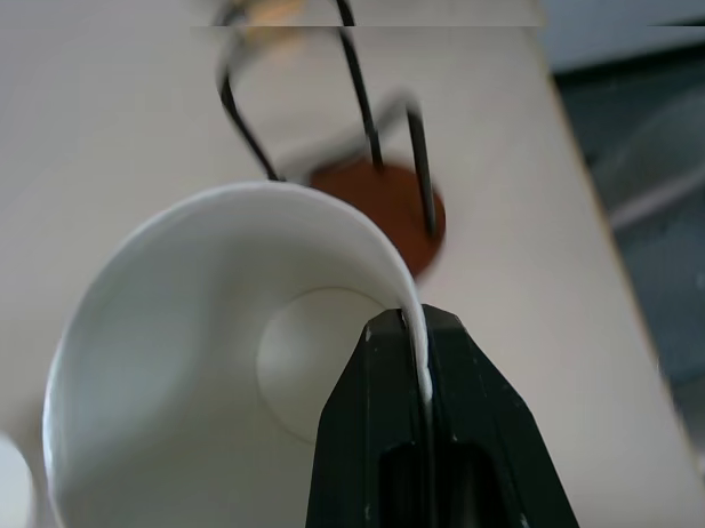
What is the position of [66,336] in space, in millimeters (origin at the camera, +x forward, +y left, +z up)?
(87, 56, -14)

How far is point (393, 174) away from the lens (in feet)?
0.903

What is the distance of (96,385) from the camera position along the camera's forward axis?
0.092m

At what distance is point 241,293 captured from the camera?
0.426ft

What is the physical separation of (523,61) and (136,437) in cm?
31.1

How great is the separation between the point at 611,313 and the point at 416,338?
204 mm

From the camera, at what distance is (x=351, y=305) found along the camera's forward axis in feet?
0.472

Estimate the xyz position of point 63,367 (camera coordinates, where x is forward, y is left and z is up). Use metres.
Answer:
(0.086, 0.056, -0.020)

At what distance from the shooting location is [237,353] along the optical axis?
0.456 ft

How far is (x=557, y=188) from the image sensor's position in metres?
0.262

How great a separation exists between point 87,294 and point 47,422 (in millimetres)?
25

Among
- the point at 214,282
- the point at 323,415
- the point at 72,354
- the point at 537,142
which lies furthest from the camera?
the point at 537,142

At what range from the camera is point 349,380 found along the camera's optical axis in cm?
6.9

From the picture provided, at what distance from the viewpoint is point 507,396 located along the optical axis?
6.4 cm

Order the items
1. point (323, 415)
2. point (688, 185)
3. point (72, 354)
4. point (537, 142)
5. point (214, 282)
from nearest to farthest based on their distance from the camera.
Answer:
1. point (323, 415)
2. point (72, 354)
3. point (214, 282)
4. point (537, 142)
5. point (688, 185)

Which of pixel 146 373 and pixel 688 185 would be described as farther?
pixel 688 185

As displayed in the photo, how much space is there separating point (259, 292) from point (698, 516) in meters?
0.217

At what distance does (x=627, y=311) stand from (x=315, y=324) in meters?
0.178

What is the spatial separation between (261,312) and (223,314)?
1.5 centimetres

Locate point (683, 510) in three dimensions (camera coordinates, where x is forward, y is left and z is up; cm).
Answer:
(19.7, -14.8, -11.0)

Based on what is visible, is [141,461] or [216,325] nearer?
[141,461]

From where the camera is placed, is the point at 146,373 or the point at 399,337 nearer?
the point at 399,337

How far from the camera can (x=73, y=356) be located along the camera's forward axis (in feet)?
0.290
